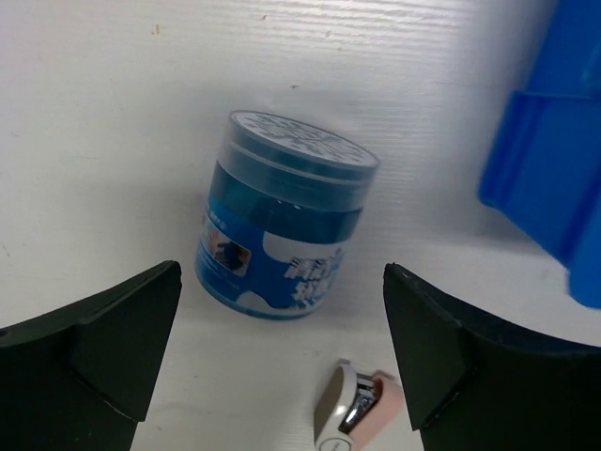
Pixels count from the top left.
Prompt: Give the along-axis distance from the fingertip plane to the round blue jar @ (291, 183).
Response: 1 cm or so.

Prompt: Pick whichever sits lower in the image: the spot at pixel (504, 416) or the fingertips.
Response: The spot at pixel (504, 416) is lower in the image.

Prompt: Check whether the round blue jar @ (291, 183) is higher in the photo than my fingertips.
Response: Yes.

